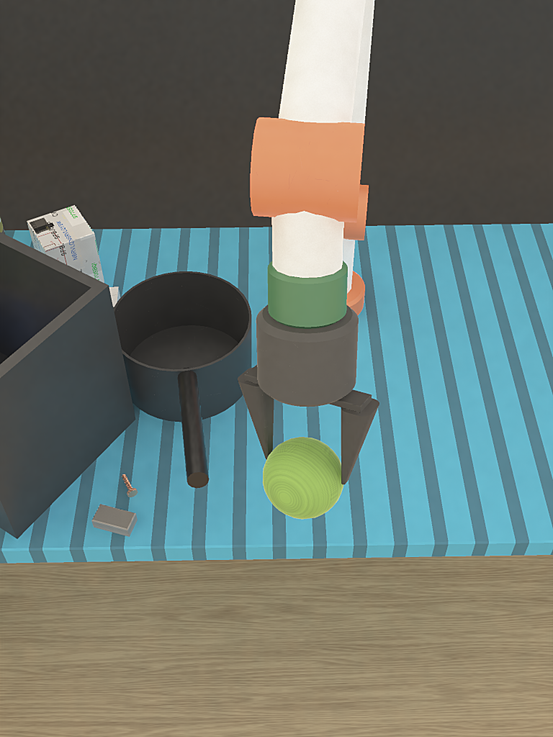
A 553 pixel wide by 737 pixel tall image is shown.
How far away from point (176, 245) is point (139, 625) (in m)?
0.814

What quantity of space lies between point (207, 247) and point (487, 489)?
1.792ft

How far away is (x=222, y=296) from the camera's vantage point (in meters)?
1.094

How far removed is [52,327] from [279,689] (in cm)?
101.8

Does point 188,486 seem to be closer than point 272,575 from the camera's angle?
Yes

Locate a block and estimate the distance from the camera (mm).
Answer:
[114,520], 935 mm

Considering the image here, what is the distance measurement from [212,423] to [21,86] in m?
0.671

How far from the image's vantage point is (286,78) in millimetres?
608

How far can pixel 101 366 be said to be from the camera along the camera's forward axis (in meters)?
0.936

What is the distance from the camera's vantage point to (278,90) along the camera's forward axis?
1.357m

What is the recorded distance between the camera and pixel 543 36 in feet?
4.254

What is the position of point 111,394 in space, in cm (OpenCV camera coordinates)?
(-18.7, 2.9, 97.8)

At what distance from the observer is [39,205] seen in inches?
59.65

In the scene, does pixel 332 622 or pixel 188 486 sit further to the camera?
pixel 332 622

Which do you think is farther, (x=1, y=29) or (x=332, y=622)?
(x=332, y=622)

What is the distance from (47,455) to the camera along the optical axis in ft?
3.015

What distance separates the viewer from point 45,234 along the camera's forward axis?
1.138 m

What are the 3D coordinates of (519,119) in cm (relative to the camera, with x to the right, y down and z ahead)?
(39.5, -40.6, 140.1)

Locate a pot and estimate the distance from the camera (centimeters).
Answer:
(181, 339), 113.3 centimeters
